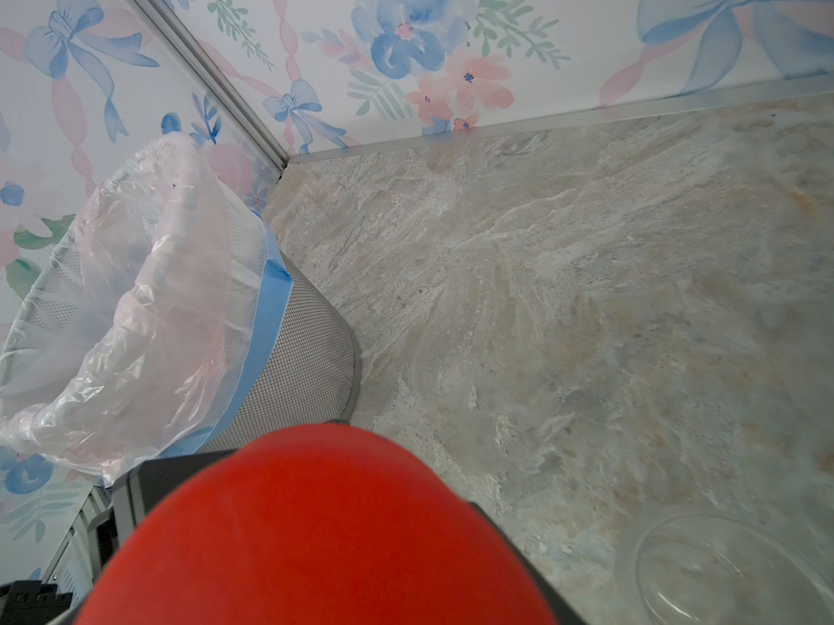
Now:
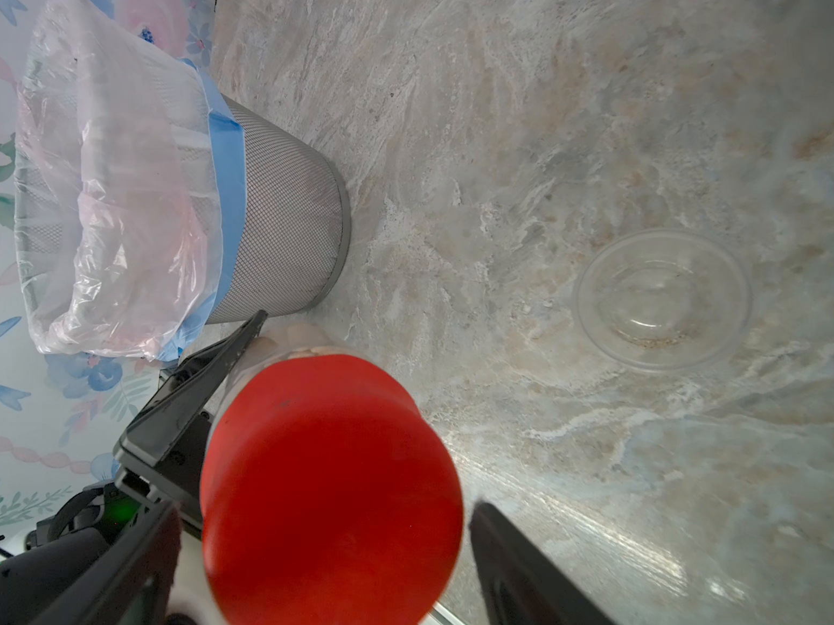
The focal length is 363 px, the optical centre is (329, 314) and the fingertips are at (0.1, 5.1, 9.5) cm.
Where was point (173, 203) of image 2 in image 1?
[208, 327]
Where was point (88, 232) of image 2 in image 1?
[116, 331]
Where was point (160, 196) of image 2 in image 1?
[199, 317]
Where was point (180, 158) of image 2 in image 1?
[229, 289]
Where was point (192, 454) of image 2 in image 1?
out of view
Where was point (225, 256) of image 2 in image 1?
[237, 392]
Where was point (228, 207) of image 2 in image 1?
[256, 346]
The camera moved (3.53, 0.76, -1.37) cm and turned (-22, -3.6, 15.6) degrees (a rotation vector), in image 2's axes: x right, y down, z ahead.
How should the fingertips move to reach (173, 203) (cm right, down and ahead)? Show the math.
Same point in image 1: (208, 327)
Lens distortion: small
With the camera's turn undone = (208, 327) rotated by (22, 3.6, -15.6) degrees = (217, 216)
Parallax in x = 217 - 173 = 44 px
Pixels from centre = 217 - 329 = -112 px
Depth = (focal length × move right - pixels from centre × move ahead) / parallax = (363 × 3.53 - (-112) × (-1.37)) / 44 = (1281.39 - 153.44) / 44 = 1127.95 / 44 = 25.6 cm
Right of the camera ≈ -11.1 cm
Down from the camera ≈ -7.4 cm
Offset = (right, down, depth) - fingertips = (-11.1, -7.4, 25.6) - (0.1, 5.1, 9.5) = (-11.2, -12.5, 16.1) cm
Between the fingers? no
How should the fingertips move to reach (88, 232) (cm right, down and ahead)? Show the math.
Same point in image 1: (116, 331)
Lens distortion: small
With the camera's turn undone = (116, 331) rotated by (22, 3.6, -15.6) degrees = (134, 246)
Parallax in x = 134 - 88 = 46 px
Pixels from centre = 134 - 329 = -195 px
Depth = (focal length × move right - pixels from centre × move ahead) / parallax = (363 × 3.53 - (-195) × (-1.37)) / 46 = (1281.39 - 267.15) / 46 = 1014.24 / 46 = 22.0 cm
Right of the camera ≈ -14.6 cm
Down from the camera ≈ -4.7 cm
Offset = (right, down, depth) - fingertips = (-14.6, -4.7, 22.0) - (0.1, 5.1, 9.5) = (-14.7, -9.8, 12.5) cm
Between the fingers? no
